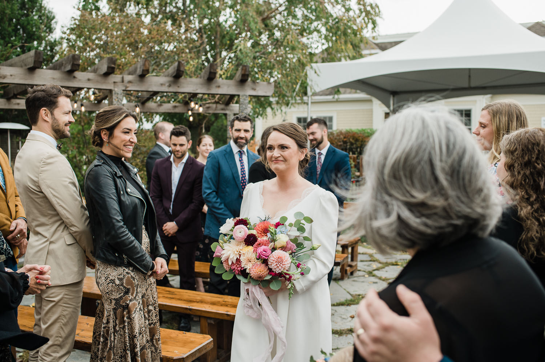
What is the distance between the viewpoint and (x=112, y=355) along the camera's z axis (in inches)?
104

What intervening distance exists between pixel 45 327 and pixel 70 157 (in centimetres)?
1001

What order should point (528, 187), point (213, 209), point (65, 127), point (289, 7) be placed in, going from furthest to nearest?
point (289, 7)
point (213, 209)
point (65, 127)
point (528, 187)

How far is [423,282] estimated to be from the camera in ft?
3.31

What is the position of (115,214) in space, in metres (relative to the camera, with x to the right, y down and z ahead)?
(-1.02, 0.22, 2.64)

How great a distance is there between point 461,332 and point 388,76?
26.7 ft

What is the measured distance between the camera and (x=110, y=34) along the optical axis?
1168 cm

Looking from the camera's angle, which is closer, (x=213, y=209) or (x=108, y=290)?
(x=108, y=290)

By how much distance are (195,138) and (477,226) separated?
16.6 m

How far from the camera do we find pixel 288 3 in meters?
13.5

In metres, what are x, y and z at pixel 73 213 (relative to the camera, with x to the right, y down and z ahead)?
(-1.36, 0.23, 2.79)

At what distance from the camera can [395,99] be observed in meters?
10.1

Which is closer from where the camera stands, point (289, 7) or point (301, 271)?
point (301, 271)

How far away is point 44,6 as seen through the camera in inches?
637

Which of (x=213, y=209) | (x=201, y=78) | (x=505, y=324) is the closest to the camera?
(x=505, y=324)

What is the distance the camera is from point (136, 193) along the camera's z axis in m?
2.86

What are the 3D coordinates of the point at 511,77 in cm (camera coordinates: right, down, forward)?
(476, -207, 809)

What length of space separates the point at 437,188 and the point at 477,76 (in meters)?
8.74

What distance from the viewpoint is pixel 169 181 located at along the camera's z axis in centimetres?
504

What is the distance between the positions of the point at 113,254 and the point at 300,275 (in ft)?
4.06

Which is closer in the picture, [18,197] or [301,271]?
[301,271]

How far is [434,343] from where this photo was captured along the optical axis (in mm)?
974

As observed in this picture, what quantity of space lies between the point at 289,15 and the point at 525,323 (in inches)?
548
